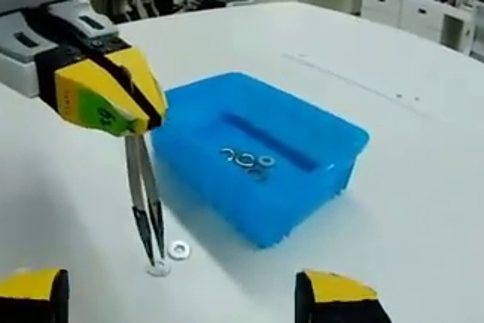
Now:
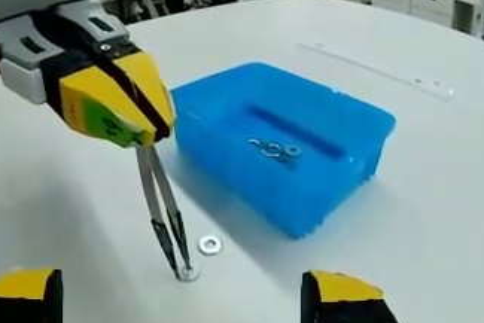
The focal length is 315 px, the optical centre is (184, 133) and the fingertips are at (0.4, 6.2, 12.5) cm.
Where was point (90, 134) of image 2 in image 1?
[83, 125]
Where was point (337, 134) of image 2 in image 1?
[311, 147]
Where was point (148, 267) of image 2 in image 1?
[124, 262]
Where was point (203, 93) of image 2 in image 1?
[182, 100]
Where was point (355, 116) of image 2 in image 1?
[329, 131]
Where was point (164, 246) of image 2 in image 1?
[143, 234]
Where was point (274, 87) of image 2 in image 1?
[252, 97]
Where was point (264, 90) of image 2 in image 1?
[241, 100]
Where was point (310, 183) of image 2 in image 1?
[281, 194]
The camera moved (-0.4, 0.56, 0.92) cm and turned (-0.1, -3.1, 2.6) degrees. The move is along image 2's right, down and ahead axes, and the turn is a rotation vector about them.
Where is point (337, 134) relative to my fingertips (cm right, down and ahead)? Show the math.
Match in image 1: (311, 147)
Lens distortion: too large to triangulate
Depth ≈ 25.8 cm
Right of the camera ≈ 13.6 cm
Down from the camera ≈ 0.1 cm
From the fingertips = (right, down, depth) - fingertips = (13.6, 0.1, 25.8) - (0.4, 6.2, 12.5) = (13.2, -6.1, 13.3) cm
Is that point where the fingertips would close? no
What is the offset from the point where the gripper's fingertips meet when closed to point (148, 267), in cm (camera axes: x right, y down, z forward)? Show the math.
Match in image 1: (124, 262)
Lens distortion: too large to triangulate
Depth ≈ 18.6 cm
Right of the camera ≈ -2.3 cm
Down from the camera ≈ 8.5 cm
From the fingertips = (right, down, depth) - fingertips = (-2.3, 8.5, 18.6) - (0.4, 6.2, 12.5) = (-2.7, 2.3, 6.1) cm
Is that point where the fingertips would close? no
